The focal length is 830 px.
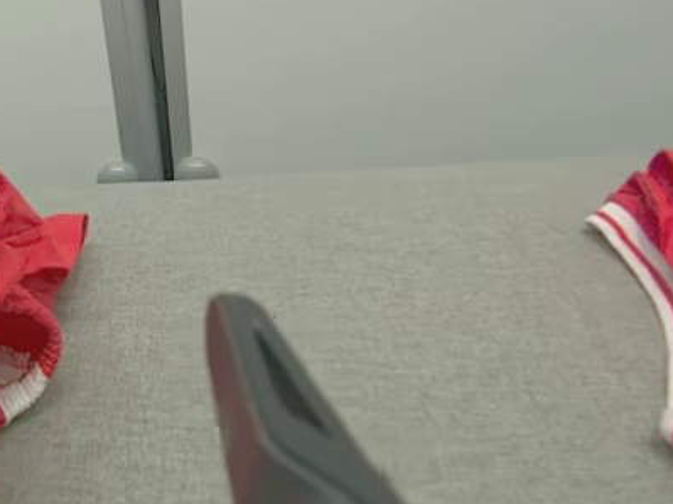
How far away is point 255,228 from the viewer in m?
0.388

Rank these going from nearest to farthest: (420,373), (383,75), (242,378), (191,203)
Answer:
(242,378) → (420,373) → (191,203) → (383,75)

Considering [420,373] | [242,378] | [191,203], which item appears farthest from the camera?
[191,203]

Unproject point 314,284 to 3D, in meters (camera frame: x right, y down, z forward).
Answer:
(-0.009, 0.012, 0.344)

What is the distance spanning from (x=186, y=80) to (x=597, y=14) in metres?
0.304

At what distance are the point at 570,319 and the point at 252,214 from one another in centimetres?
14.5

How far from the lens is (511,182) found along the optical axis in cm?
44.3

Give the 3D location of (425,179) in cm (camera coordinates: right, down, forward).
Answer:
(4.1, -3.6, 44.4)

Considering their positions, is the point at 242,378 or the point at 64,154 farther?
the point at 64,154

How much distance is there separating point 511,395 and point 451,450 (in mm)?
34

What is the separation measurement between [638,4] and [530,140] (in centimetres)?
12.0

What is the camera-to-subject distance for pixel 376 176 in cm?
45.2

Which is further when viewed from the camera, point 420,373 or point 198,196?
point 198,196

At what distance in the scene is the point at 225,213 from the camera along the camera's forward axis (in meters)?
0.407

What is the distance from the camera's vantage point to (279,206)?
1.370 ft

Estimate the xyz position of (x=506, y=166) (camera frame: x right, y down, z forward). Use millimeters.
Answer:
(80, -43, 462)

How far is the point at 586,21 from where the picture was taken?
0.695 metres

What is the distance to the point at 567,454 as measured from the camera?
0.888 ft

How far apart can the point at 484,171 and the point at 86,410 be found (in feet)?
0.853

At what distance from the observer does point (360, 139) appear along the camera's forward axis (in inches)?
28.91

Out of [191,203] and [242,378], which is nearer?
[242,378]

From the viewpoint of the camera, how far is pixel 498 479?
0.259m

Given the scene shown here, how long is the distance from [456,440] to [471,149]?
0.499m
